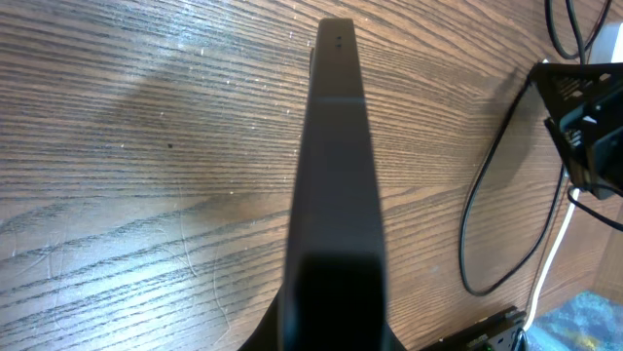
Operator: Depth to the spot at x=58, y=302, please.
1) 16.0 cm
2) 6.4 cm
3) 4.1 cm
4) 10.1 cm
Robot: 1
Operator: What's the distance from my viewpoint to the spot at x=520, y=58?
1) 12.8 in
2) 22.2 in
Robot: 1
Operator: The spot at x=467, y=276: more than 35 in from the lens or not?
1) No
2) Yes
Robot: 1
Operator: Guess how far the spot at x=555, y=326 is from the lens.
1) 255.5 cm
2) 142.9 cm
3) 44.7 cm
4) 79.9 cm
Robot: 4
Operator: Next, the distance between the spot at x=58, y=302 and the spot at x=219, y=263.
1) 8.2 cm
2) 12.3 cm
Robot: 1
